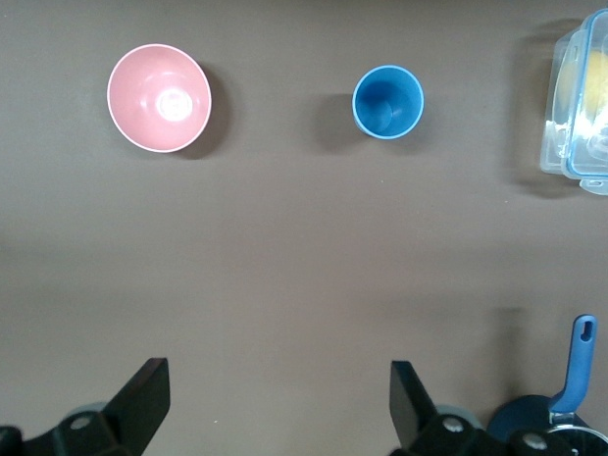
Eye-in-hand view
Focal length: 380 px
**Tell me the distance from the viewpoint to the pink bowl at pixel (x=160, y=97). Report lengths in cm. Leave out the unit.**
53.4

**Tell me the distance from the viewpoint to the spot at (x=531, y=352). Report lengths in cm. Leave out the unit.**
59.6

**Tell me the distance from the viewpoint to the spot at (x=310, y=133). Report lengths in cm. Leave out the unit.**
54.9

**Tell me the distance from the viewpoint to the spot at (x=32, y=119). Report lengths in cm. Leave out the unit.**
55.2

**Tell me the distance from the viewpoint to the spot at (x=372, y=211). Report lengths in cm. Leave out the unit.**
56.5

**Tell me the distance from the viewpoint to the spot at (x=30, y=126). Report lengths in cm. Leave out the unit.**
55.4

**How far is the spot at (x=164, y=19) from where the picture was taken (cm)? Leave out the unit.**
52.7

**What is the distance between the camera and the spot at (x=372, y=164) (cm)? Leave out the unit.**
55.4

